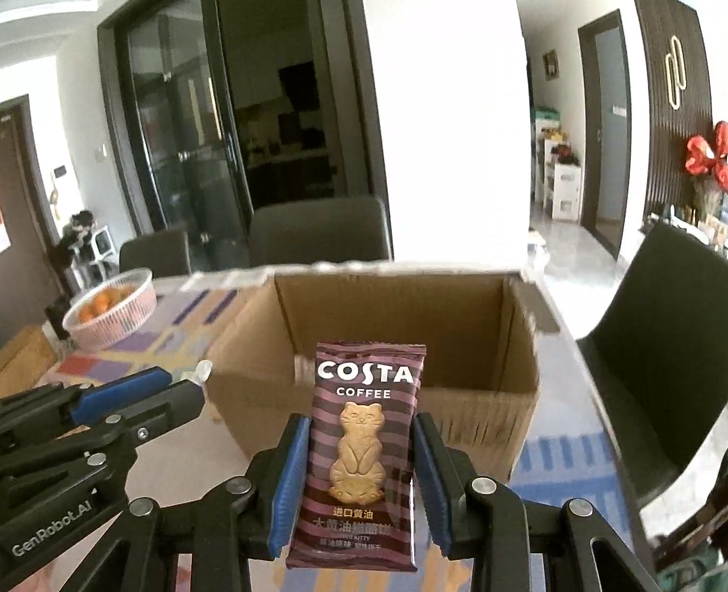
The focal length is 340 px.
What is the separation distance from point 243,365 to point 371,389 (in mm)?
196

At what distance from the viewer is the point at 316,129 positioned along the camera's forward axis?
323.6cm

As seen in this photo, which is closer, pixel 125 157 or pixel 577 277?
pixel 125 157

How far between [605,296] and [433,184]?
1.443 m

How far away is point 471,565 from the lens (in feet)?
0.634

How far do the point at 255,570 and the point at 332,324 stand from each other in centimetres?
25.5

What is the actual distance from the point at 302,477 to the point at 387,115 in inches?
53.69

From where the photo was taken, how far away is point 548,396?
336 millimetres

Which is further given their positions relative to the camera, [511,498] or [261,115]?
[261,115]

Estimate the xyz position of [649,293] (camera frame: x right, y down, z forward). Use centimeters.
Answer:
(60.2, -2.5, 52.2)

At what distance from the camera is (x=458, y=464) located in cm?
7.8

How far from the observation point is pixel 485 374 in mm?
332

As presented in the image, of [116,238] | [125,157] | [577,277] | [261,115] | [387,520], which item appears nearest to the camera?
[387,520]

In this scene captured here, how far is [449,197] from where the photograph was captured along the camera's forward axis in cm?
133.1

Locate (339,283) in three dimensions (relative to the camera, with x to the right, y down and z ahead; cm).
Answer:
(-2.3, -1.2, 32.3)

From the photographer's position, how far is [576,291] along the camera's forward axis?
1.884 m

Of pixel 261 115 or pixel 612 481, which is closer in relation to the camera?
pixel 612 481

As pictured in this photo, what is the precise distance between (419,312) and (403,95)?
1167 mm

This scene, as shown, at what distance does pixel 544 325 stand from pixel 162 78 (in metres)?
2.073

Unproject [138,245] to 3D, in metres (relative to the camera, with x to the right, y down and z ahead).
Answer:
(-0.719, -0.182, 0.896)

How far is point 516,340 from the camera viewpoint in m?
0.241

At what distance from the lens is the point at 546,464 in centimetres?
26.1

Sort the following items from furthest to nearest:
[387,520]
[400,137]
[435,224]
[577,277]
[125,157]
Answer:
[577,277] → [125,157] → [435,224] → [400,137] → [387,520]
